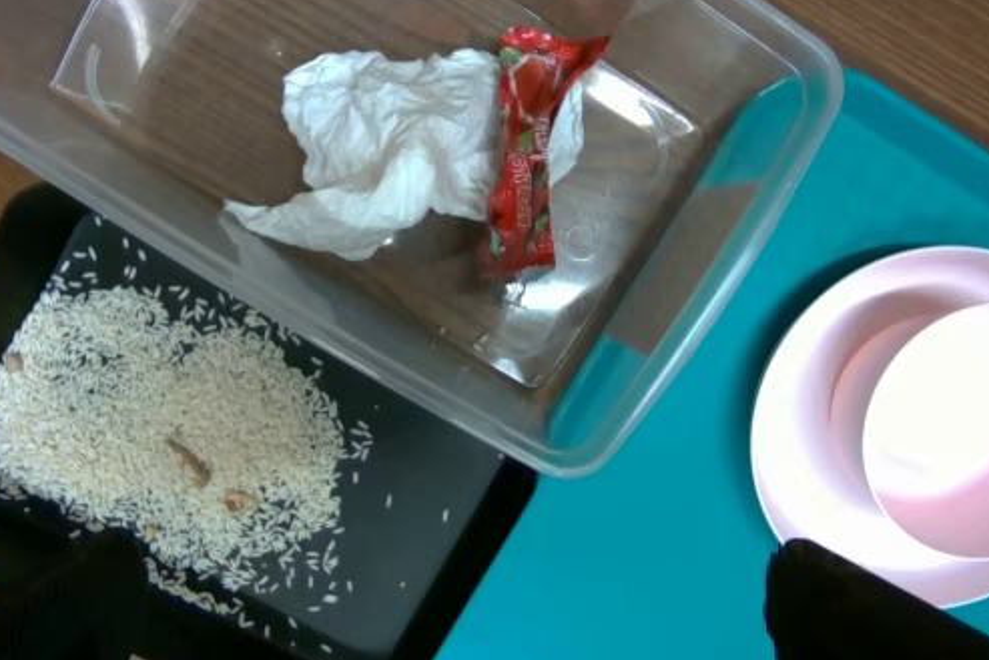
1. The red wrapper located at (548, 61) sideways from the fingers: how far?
Maybe 0.041 m right.
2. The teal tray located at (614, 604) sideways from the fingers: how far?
Maybe 0.084 m right.
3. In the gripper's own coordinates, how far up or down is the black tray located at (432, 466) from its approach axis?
You'd move 0.140 m down.
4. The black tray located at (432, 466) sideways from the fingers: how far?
Maybe 0.015 m left.
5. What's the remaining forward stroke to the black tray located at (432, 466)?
0.206 m forward.
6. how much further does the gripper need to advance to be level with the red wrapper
Still 0.254 m.
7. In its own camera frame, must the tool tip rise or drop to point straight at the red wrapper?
Move up in the image.
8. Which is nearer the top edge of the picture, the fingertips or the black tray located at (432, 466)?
The black tray located at (432, 466) is nearer the top of the picture than the fingertips.
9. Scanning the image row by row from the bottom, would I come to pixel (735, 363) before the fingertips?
No.
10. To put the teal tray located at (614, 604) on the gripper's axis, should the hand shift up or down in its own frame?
You'd move down.
